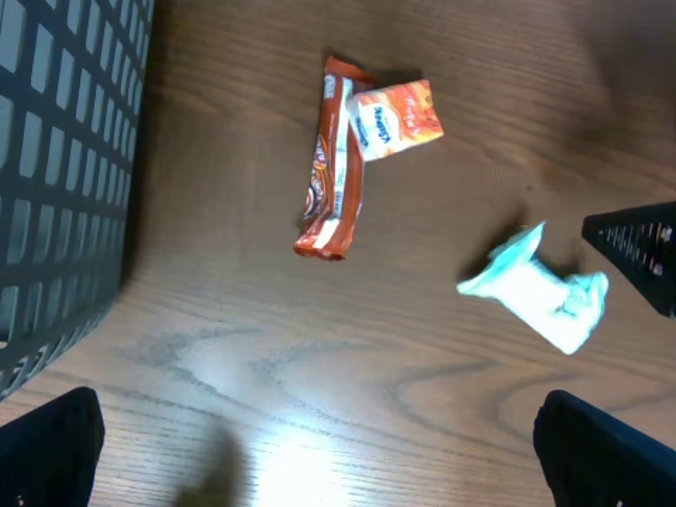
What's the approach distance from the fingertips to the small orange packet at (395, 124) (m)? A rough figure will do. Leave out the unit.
0.30

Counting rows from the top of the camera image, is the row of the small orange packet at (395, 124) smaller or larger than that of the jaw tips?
smaller

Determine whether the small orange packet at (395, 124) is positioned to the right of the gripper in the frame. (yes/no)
yes

